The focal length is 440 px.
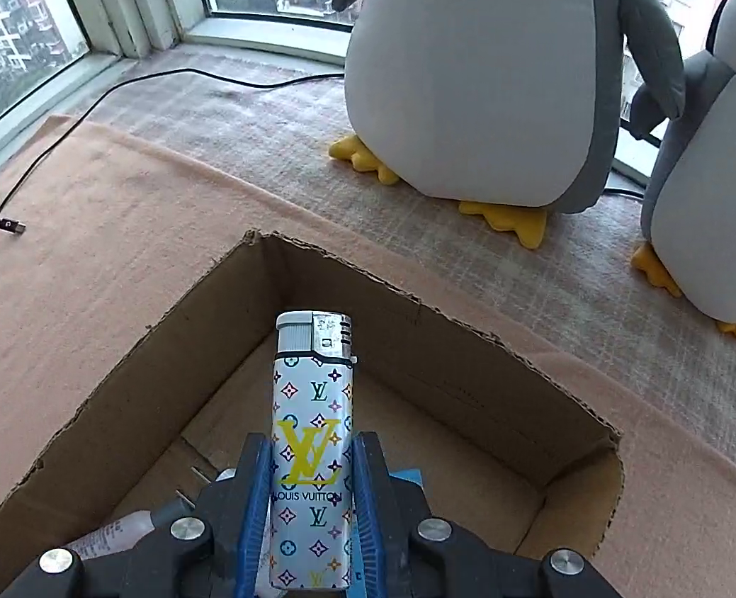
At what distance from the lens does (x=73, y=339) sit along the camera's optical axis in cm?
21.9

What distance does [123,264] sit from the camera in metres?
0.249

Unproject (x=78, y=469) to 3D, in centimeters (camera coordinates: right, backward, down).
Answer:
(-11.5, -13.8, 6.8)

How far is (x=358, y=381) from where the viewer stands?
201 mm

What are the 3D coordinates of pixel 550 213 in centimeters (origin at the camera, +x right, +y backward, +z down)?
(12.3, -27.2, -5.8)

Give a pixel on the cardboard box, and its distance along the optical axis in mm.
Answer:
(576, 479), 147 mm

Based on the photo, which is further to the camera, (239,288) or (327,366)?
(239,288)

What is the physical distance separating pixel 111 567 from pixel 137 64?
0.549 metres

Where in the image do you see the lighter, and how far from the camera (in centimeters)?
[314,449], 10.4 centimeters

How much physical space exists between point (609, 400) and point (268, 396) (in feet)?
0.567

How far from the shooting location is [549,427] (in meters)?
0.147

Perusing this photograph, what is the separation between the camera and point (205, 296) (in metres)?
0.164

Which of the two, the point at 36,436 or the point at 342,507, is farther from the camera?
the point at 36,436

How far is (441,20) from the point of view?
18.5 cm

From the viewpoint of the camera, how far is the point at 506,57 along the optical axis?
0.604 ft

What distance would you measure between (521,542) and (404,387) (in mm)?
88

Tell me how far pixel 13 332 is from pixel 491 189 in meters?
0.322

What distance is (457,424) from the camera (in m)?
0.183

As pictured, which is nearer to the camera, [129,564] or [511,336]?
[129,564]
